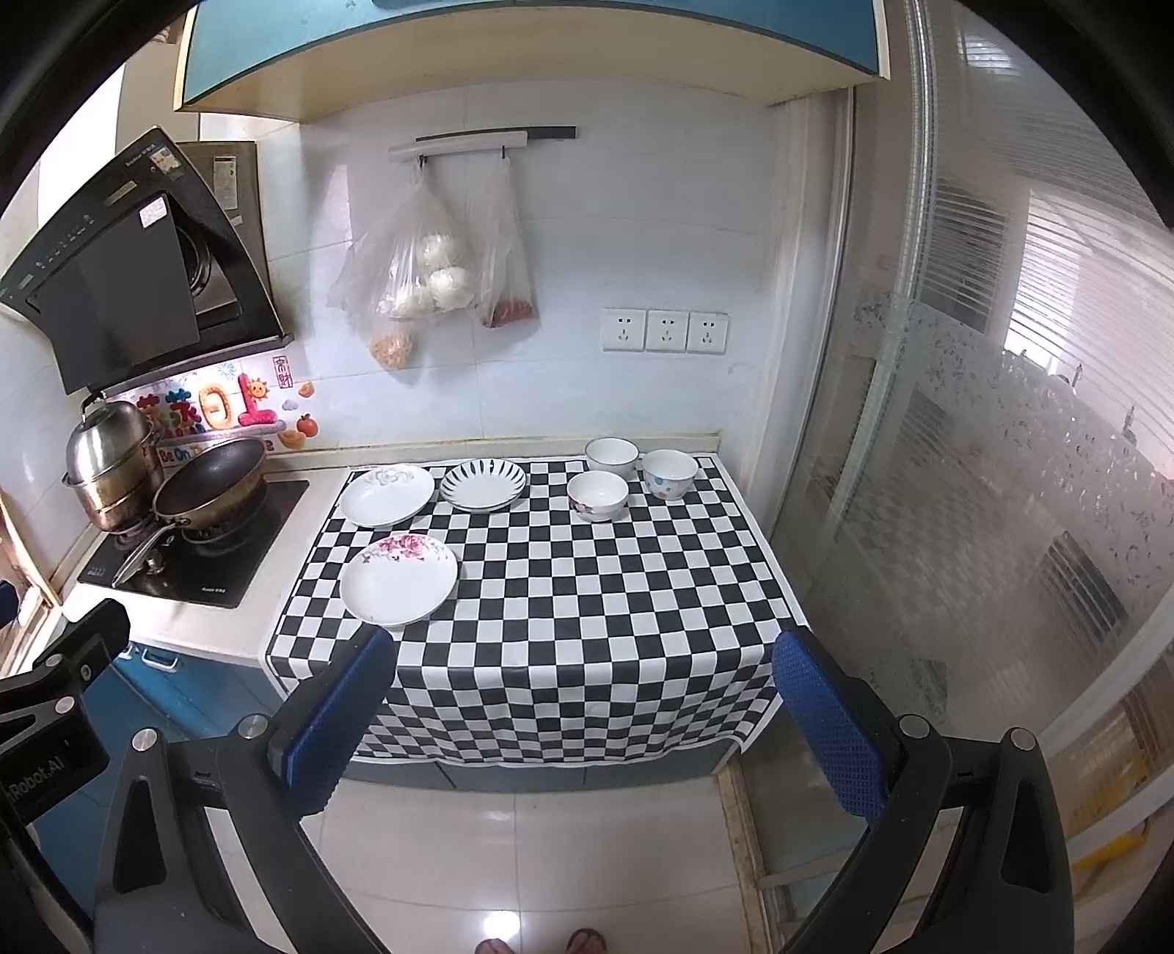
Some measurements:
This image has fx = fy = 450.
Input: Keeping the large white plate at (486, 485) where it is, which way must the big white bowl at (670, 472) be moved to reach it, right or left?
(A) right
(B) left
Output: B
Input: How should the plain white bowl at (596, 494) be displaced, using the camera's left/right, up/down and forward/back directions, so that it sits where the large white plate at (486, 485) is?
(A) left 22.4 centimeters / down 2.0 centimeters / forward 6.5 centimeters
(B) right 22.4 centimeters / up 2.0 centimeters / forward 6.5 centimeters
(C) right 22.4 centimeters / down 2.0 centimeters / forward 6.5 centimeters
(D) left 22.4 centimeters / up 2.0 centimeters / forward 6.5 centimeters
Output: D
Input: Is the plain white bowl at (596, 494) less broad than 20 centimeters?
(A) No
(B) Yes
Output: B
